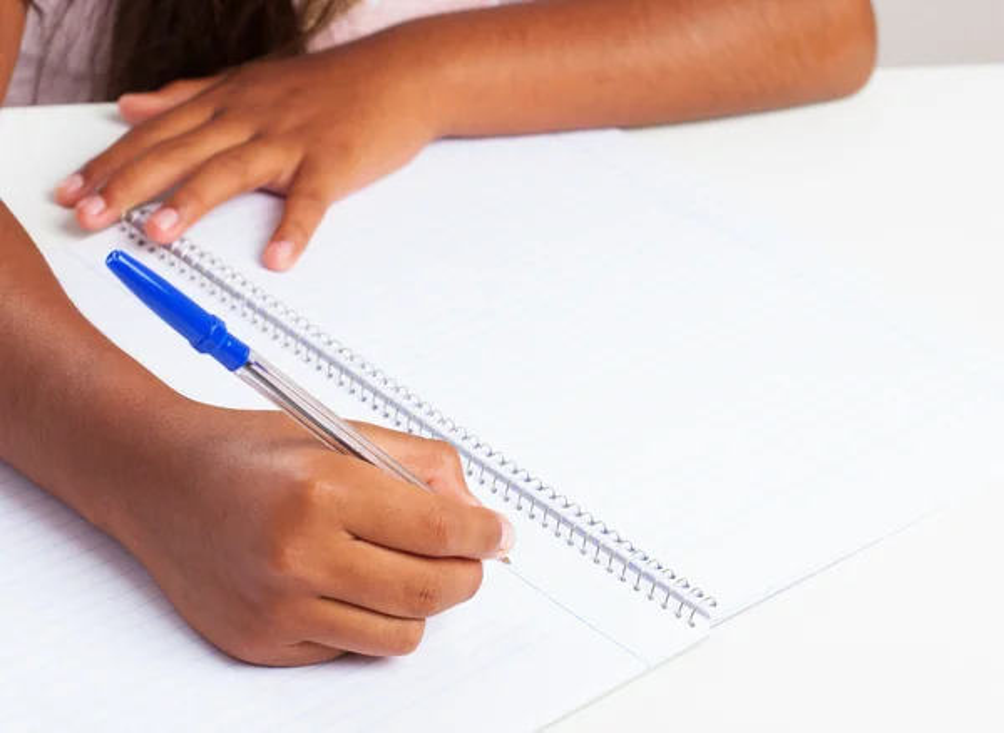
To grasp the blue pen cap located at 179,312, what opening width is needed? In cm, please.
0.9 centimeters
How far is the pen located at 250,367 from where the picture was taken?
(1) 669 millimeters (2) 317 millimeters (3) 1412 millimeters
(1)
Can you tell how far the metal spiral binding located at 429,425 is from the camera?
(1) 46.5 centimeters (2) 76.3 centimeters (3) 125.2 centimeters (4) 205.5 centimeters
(2)
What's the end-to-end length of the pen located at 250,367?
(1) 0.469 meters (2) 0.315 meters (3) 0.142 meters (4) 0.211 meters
(3)
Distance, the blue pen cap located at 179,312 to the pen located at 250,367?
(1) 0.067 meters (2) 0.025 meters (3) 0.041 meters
(2)
